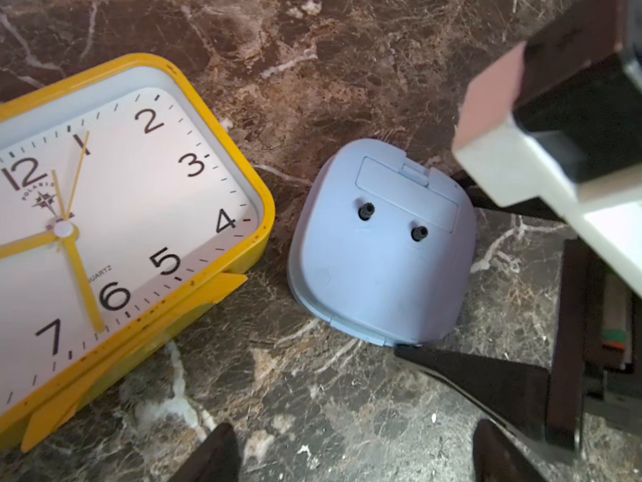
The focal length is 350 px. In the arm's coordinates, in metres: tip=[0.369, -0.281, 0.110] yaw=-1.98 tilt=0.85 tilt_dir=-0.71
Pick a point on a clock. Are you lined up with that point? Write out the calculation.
Clock: pixel (60, 261)
Where the gripper would land if it went straight down: (294, 407)
Gap right in the image ≈ -0.101 m
Gap up in the image ≈ 0.053 m
Image right, in the arm's axes = (cos(yaw), sin(yaw)) = (cos(-1.98), sin(-1.98)) = (-0.398, -0.917)
Image up, in the arm's axes = (-sin(yaw), cos(yaw)) = (0.917, -0.398)
Move = gap right × image right + gap up × image up = -0.101 × (-0.398, -0.917) + 0.053 × (0.917, -0.398) = (0.089, 0.072) m
Goal = tip + move = (0.369, -0.281) + (0.089, 0.072) = (0.458, -0.209) m
Length of the move = √(0.089² + 0.072²) = 0.114 m
Lined up (within 0.02 m)? 0.114 ≥ 0.02, so no
